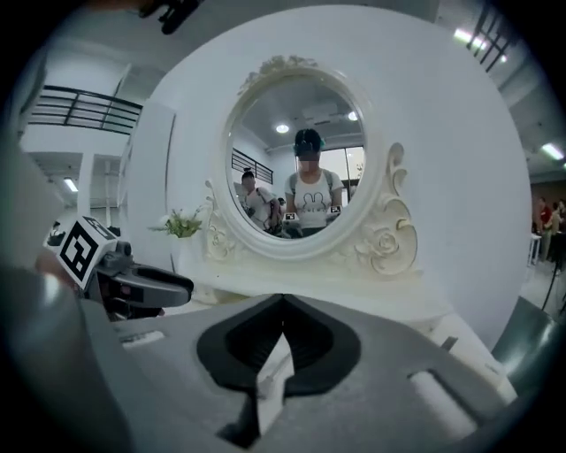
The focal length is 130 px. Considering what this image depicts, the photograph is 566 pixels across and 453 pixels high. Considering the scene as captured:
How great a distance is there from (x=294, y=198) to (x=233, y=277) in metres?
0.29

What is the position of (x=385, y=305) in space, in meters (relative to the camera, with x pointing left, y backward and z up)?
(-0.190, -0.195, -0.150)

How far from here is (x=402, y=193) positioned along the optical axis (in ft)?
0.79

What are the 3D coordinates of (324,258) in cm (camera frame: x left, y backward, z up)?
(-9.9, -32.3, -8.1)

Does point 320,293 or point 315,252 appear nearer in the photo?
point 320,293

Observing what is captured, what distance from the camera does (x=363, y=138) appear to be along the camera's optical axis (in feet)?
0.87

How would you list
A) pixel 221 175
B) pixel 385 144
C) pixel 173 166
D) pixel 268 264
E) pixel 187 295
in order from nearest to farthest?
pixel 187 295 < pixel 385 144 < pixel 268 264 < pixel 221 175 < pixel 173 166

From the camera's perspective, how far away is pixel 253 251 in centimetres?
40.6

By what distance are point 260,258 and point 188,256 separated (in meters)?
0.32

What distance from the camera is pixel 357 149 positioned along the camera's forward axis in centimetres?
28.9

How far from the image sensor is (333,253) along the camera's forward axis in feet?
1.03

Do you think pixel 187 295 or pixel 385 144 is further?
pixel 385 144

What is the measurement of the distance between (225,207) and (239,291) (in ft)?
0.90

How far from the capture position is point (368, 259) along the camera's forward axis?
281 mm

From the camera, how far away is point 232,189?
0.46 meters

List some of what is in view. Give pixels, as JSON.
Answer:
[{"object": "mirror", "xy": [265, 133]}]

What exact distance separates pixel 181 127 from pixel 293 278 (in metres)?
1.06

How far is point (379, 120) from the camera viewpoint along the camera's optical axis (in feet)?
0.76
